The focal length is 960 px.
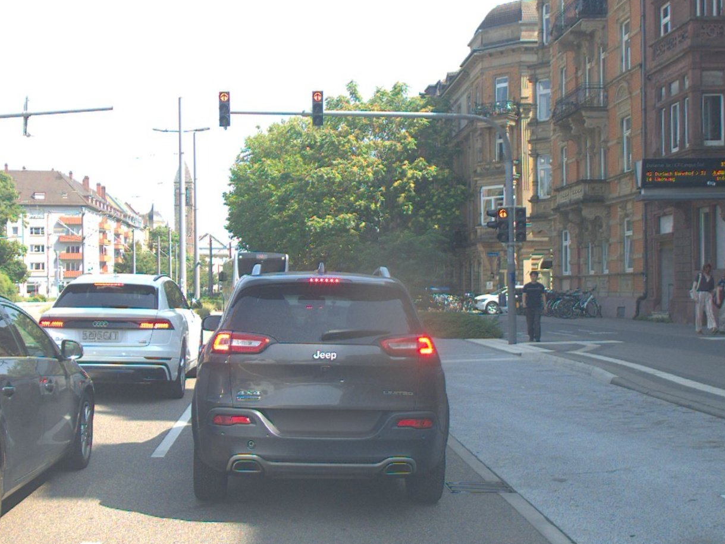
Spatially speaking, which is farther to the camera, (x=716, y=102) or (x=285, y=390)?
(x=716, y=102)

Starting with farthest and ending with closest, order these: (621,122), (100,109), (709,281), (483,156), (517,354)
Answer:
(483,156)
(621,122)
(709,281)
(100,109)
(517,354)

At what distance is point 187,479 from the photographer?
25.1 feet

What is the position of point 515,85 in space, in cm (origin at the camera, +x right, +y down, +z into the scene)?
(969, -1131, 6220)

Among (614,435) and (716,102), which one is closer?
(614,435)

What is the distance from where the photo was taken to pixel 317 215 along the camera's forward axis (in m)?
75.9

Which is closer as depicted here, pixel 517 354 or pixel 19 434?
pixel 19 434

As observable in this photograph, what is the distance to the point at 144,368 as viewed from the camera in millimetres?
12284

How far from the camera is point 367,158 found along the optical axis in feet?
213

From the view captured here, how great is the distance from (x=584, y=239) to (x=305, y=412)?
38.5 metres

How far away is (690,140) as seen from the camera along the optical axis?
95.6 feet

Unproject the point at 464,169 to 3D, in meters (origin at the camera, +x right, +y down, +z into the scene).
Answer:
(7.35, -7.07, 70.72)

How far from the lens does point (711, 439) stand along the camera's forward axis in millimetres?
9412

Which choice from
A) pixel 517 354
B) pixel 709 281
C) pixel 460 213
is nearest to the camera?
pixel 517 354

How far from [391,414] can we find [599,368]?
957 cm

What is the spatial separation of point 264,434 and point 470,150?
64579mm

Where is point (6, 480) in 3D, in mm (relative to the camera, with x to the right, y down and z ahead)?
(-2121, 1183, 5585)

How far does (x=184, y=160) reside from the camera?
44497 mm

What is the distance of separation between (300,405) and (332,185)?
199ft

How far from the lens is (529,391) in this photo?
44.9 feet

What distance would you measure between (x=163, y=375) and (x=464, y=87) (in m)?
60.9

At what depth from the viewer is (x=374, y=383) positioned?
632 cm

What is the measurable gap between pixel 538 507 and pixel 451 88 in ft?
224
